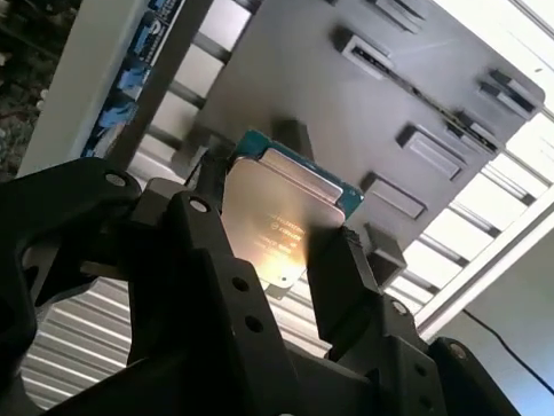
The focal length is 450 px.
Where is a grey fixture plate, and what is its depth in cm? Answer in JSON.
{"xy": [371, 127], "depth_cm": 35.1}
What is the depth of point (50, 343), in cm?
47.5
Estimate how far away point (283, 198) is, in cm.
14.1
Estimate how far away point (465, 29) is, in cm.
31.4
